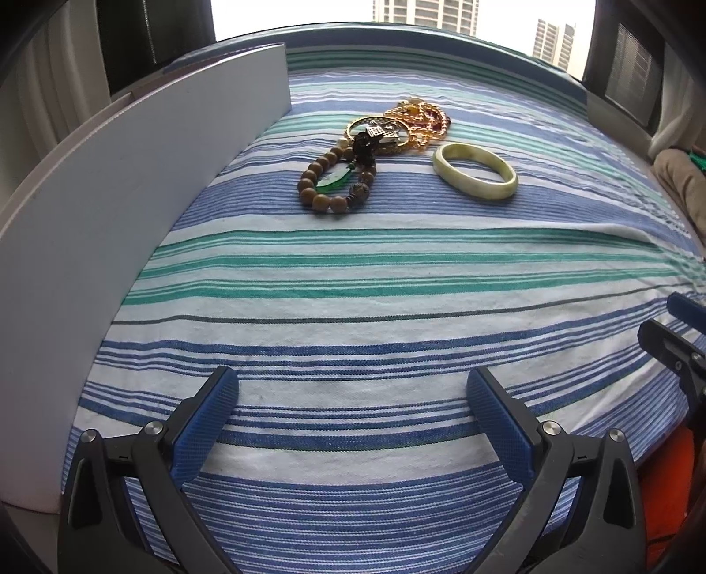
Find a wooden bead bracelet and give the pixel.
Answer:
[337,181]

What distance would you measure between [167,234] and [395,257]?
15.9 cm

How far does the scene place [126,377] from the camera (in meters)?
0.103

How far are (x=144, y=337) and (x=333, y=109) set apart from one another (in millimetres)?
312

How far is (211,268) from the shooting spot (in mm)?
141

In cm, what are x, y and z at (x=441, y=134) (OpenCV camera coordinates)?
(9.3, -16.2, 23.6)

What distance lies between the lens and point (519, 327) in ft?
0.398

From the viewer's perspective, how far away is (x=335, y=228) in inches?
6.25

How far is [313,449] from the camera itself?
0.305 feet

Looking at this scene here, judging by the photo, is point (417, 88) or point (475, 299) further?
point (417, 88)

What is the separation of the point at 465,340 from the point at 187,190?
213 millimetres

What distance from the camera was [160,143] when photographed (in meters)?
0.129

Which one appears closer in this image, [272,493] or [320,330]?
[272,493]

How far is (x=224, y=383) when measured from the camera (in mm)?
94

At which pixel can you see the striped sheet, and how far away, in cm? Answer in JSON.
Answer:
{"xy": [353, 309], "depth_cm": 12.8}

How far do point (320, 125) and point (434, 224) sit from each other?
0.179 meters

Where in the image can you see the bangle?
[475, 177]

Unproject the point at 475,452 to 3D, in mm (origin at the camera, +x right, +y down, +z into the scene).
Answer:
(52, 66, 90)

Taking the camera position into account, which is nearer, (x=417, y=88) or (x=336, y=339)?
(x=336, y=339)

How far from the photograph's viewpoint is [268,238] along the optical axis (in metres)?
0.154
